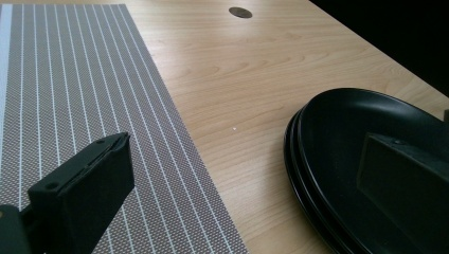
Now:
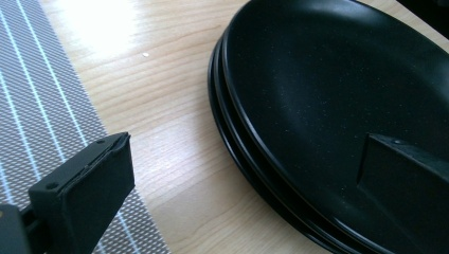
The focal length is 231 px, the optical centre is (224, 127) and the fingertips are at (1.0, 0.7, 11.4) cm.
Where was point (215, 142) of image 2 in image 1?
[284, 198]
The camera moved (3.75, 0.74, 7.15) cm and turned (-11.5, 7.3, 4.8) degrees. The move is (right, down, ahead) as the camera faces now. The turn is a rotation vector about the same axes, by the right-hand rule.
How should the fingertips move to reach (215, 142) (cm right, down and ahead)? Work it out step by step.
Match in image 1: (284, 198)
Lens distortion: small
Without the rotation = (284, 198) rotated by (11.5, -7.3, -4.8) degrees = (255, 145)
Disparity in x = 255 - 215 = 40 px
Pixels from centre = 255 - 224 = 31 px
Depth = (focal length * move right - pixels from centre * move ahead) / disparity = (231 * 3.75 - 31 * 7.15) / 40 = (866.25 - 221.65) / 40 = 644.6 / 40 = 16.1 cm
Right of the camera = (x - centre x) * depth / focal length = (215 - 224) * 16.1 / 231 = -0.6 cm
Down from the camera = (y - centre y) * depth / focal length = (142 - 127) * 16.1 / 231 = 1.0 cm
Offset = (right, down, depth) - fingertips = (-0.6, 1.0, 16.1) - (1.0, 0.7, 11.4) = (-1.6, 0.3, 4.7) cm
Would closing now pinch that exact spot? no
